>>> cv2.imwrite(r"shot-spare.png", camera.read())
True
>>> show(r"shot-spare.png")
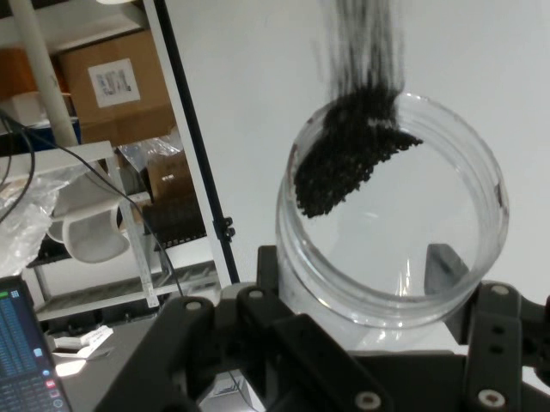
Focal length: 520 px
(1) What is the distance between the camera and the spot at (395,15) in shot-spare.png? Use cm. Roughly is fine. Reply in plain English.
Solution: Somewhere near 81 cm.
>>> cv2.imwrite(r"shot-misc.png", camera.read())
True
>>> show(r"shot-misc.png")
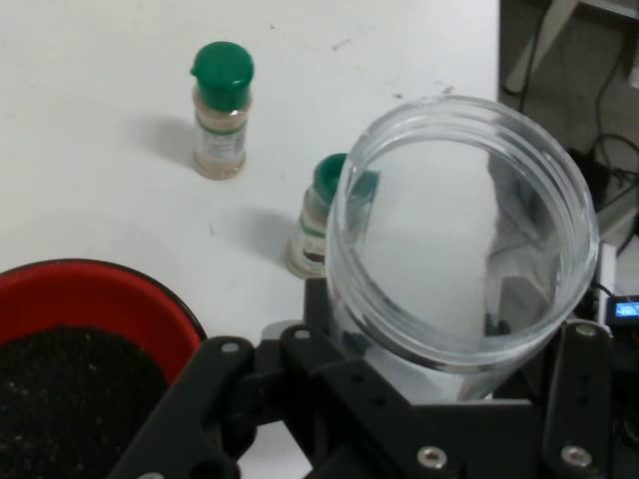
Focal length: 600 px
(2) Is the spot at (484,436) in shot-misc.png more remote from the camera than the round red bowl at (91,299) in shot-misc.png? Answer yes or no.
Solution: No
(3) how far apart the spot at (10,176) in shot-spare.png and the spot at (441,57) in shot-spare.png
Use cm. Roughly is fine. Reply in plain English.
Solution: My estimate is 68 cm.
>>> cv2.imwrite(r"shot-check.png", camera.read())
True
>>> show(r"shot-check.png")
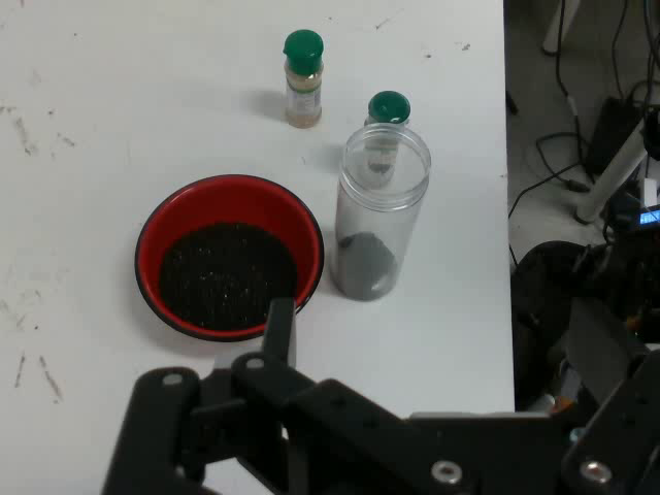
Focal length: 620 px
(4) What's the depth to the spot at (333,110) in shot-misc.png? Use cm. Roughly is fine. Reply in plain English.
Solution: Roughly 49 cm.
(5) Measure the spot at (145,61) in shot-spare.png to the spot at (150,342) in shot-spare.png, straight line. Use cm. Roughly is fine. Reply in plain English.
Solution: I get 119 cm.
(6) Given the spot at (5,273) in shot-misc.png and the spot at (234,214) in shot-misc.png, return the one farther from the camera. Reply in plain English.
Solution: The spot at (234,214) in shot-misc.png, it's more distant.
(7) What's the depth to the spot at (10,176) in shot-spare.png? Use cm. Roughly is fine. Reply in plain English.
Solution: 79 cm, roughly.
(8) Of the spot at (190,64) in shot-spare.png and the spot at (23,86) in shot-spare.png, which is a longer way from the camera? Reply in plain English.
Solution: The more distant is the spot at (23,86) in shot-spare.png.
